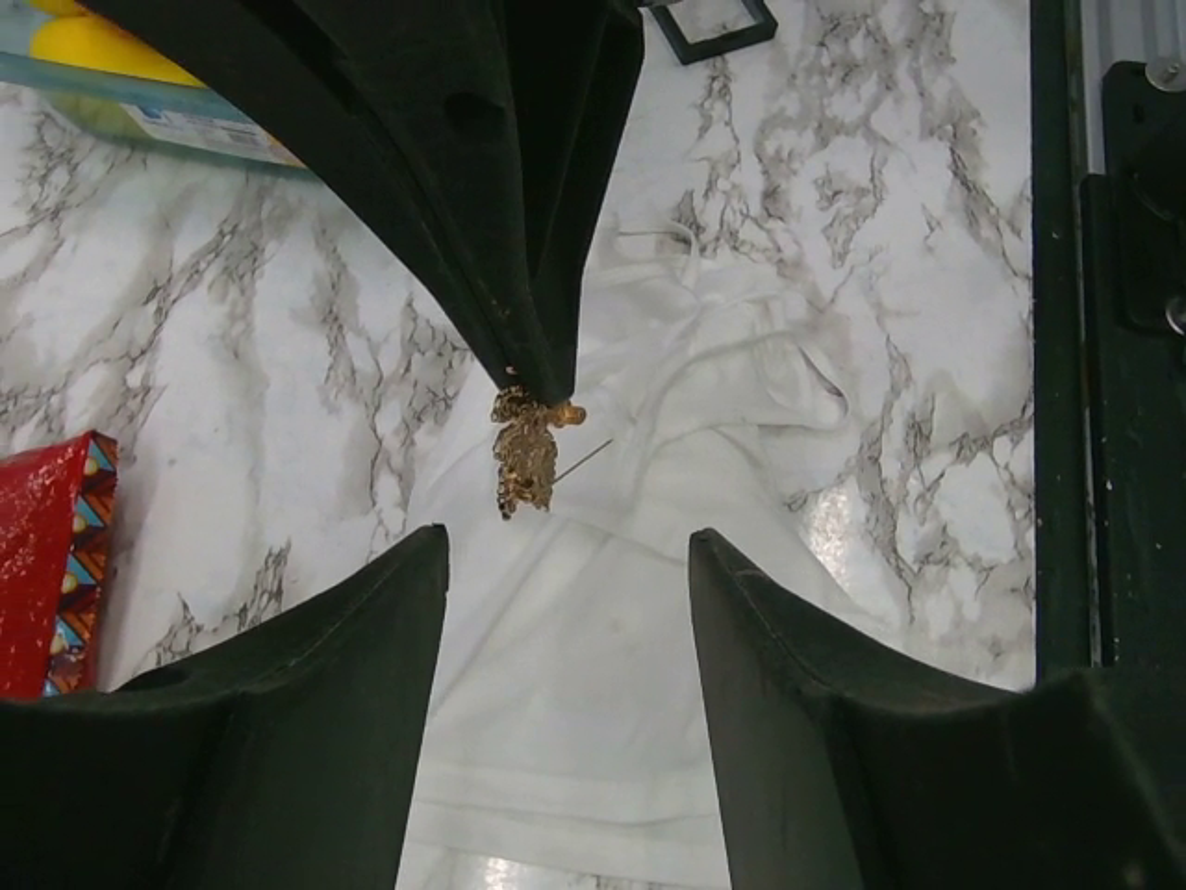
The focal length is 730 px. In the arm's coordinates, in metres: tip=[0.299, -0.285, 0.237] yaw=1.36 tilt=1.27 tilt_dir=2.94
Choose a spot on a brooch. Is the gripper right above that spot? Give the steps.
Brooch: pixel (527, 445)
Spot straight below the gripper: (600, 665)
Offset right in the image ≈ -0.010 m
Offset up in the image ≈ 0.022 m
Image right, in the arm's axes = (cos(yaw), sin(yaw)) = (cos(1.36), sin(1.36)) = (0.209, 0.978)
Image up, in the arm's axes = (-sin(yaw), cos(yaw)) = (-0.978, 0.209)
Move = offset right * image right + offset up * image up = -0.010 * (0.209, 0.978) + 0.022 * (-0.978, 0.209) = (-0.024, -0.005) m
Target = tip + move = (0.299, -0.285) + (-0.024, -0.005) = (0.275, -0.290) m
Length of the move = sqrt((-0.024)^2 + (-0.005)^2) = 0.025 m
Lined up (within 0.02 m)? 0.025 >= 0.02, so no
